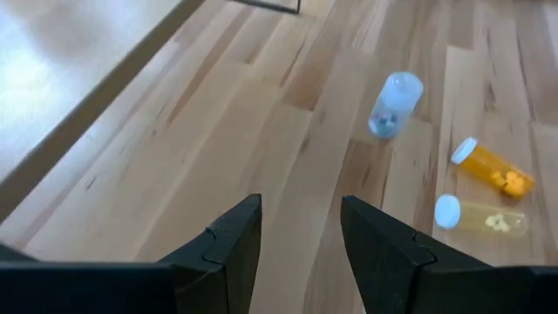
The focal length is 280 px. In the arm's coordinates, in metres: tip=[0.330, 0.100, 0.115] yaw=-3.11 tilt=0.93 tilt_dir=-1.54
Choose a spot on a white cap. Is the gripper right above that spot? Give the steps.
White cap: pixel (448, 208)
Where the gripper would land: (293, 277)
Error right in the image ≈ 0.128 m
Error up in the image ≈ 0.049 m
Image right, in the arm's axes = (cos(yaw), sin(yaw)) = (cos(-3.11), sin(-3.11)) = (-1.000, -0.032)
Image up, in the arm's axes = (-sin(yaw), cos(yaw)) = (0.032, -1.000)
Move = error right · image right + error up · image up = 0.128 · (-1.000, -0.032) + 0.049 · (0.032, -1.000) = (-0.126, -0.053) m
Goal = tip + move = (0.330, 0.100) + (-0.126, -0.053) = (0.204, 0.047) m
Length of the move = √((-0.126)² + (-0.053)²) = 0.137 m
Lined up (within 0.02 m)? 0.137 ≥ 0.02, so no
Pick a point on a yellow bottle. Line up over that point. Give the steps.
Yellow bottle: pixel (475, 160)
Where the gripper would land: (293, 277)
Error right in the image ≈ 0.168 m
Error up in the image ≈ 0.096 m
Image right, in the arm's axes = (cos(yaw), sin(yaw)) = (cos(-3.11), sin(-3.11)) = (-1.000, -0.032)
Image up, in the arm's axes = (-sin(yaw), cos(yaw)) = (0.032, -1.000)
Move = error right · image right + error up · image up = 0.168 · (-1.000, -0.032) + 0.096 · (0.032, -1.000) = (-0.165, -0.101) m
Goal = tip + move = (0.330, 0.100) + (-0.165, -0.101) = (0.165, -0.001) m
Length of the move = √((-0.165)² + (-0.101)²) = 0.193 m
Already lined up (within 0.02 m)? 0.193 ≥ 0.02, so no
